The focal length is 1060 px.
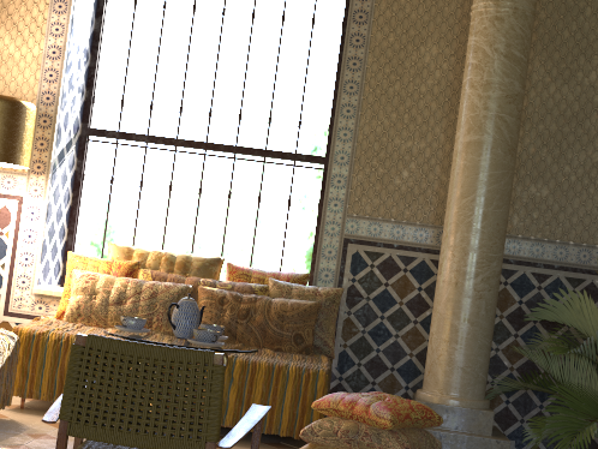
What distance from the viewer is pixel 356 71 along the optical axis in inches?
421

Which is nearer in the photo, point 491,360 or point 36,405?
point 36,405

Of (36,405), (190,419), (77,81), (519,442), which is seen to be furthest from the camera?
(77,81)

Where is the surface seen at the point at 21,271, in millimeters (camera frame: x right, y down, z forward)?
(-2839, 485, 10762)

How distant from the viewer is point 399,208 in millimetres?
10600

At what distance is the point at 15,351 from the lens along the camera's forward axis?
879cm

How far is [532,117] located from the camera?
10578 mm

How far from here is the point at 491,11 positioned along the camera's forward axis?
9747 mm

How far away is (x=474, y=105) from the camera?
9742mm

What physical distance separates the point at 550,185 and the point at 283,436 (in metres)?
3.67

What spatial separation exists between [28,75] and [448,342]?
16.5 ft

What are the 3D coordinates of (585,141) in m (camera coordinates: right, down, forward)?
(2.80, -0.81, 10.54)

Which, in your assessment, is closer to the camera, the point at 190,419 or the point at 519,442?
the point at 190,419

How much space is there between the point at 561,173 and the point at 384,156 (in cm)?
173

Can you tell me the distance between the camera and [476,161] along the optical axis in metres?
9.67

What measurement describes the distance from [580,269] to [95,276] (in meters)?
4.71

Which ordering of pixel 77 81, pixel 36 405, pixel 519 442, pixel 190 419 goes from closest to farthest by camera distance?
1. pixel 190 419
2. pixel 36 405
3. pixel 519 442
4. pixel 77 81

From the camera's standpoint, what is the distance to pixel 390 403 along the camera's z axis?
827 centimetres

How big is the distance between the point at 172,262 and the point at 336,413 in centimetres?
281

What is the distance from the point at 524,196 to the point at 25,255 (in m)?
5.04

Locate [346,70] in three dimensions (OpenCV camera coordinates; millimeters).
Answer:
(470, -1537, 10692)

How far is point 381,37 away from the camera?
10.7 metres

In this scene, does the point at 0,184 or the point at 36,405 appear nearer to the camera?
the point at 36,405
